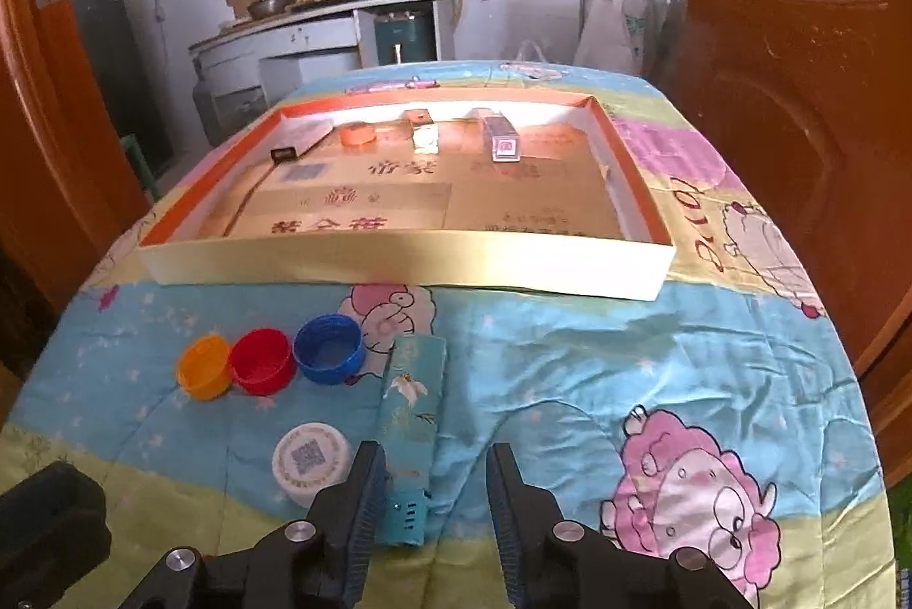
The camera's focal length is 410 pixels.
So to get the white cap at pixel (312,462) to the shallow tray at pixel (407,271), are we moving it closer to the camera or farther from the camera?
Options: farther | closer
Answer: farther
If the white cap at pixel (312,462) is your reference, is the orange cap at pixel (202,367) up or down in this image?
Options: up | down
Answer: up
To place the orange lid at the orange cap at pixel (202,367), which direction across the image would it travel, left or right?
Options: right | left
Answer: left
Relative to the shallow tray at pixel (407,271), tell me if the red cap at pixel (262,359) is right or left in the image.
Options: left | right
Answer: left
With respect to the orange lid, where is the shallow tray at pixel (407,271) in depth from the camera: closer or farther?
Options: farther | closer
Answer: closer
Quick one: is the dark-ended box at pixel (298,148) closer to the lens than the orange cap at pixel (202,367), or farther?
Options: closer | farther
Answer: farther
